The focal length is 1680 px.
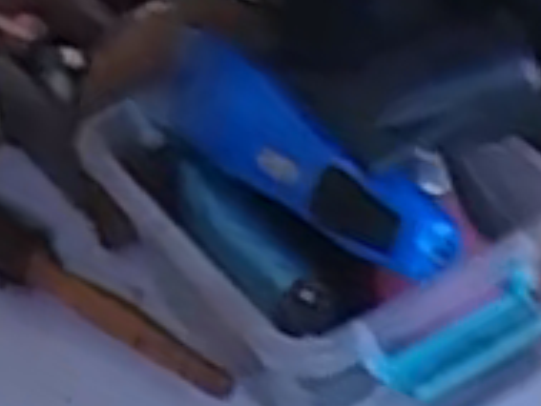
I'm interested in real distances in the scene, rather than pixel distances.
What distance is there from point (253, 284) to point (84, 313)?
0.149 metres

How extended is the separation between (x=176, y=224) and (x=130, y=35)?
12.7cm

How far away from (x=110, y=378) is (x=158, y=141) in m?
0.108

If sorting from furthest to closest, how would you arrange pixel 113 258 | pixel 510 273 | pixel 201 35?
pixel 113 258
pixel 201 35
pixel 510 273

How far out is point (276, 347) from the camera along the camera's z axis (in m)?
0.630

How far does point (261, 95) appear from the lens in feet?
2.317

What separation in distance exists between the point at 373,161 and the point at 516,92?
76 mm

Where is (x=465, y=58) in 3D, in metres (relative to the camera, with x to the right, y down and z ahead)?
(0.077, -0.057, 0.668)

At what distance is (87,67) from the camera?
766 millimetres

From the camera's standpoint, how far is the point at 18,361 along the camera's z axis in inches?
30.87

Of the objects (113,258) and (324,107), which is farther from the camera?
(113,258)

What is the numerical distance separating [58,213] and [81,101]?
0.081 metres

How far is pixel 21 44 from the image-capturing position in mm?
854

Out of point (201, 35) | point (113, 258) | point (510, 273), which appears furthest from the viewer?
point (113, 258)

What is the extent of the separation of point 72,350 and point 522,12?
25.6cm

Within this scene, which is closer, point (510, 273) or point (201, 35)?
point (510, 273)

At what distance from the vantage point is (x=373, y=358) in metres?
0.630

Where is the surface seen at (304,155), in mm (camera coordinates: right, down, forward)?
(14, -19, 666)

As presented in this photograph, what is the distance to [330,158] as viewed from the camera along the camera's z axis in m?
0.655

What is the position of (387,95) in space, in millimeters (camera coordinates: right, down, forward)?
(47, -43, 676)

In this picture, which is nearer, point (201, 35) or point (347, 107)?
point (347, 107)

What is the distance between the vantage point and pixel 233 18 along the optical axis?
78.8 cm

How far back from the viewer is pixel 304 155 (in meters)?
0.666
